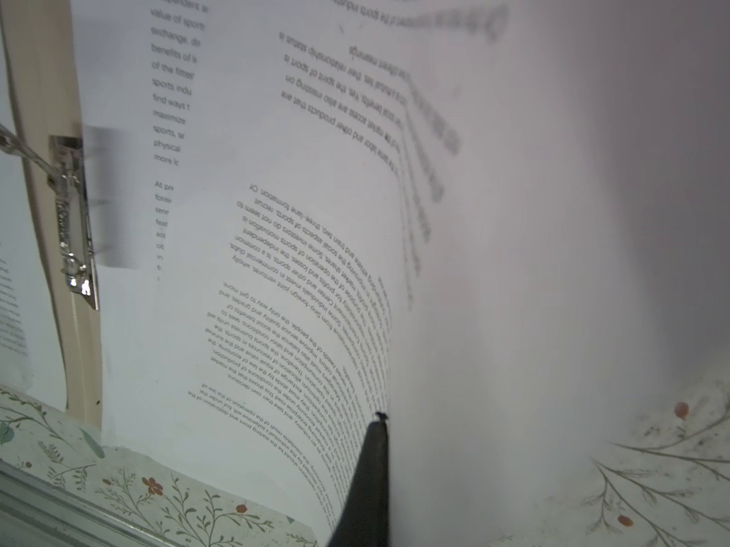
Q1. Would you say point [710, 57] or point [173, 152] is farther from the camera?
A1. Point [173, 152].

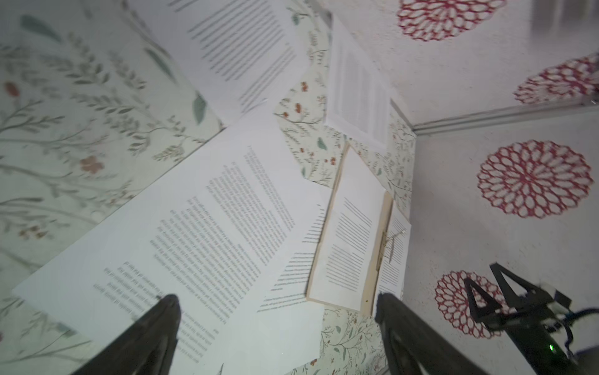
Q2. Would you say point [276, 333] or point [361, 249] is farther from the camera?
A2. Point [361, 249].

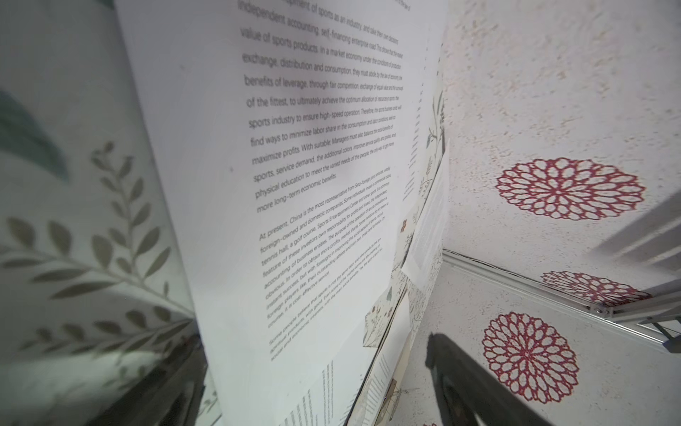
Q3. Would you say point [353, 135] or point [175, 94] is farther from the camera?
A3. Point [353, 135].

